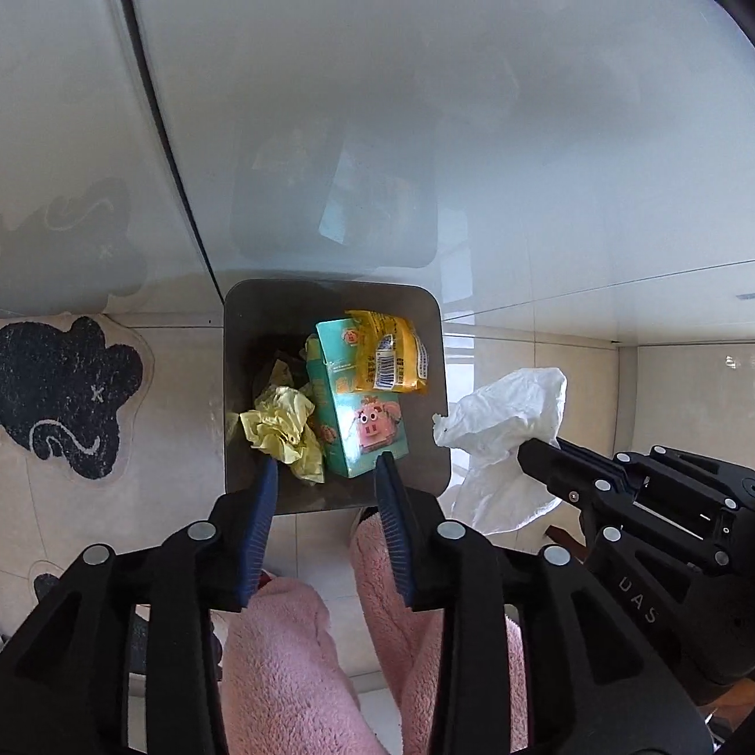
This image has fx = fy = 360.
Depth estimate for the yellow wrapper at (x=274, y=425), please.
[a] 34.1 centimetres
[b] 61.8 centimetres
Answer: a
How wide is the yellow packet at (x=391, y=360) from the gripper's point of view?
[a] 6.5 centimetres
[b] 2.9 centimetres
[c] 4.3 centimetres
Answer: a
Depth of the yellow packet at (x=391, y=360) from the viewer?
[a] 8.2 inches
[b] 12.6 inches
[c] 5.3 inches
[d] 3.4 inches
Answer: b
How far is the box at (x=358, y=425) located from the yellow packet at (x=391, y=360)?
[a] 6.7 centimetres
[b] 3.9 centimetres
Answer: a
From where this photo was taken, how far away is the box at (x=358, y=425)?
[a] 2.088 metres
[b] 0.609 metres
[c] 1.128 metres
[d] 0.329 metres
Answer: d
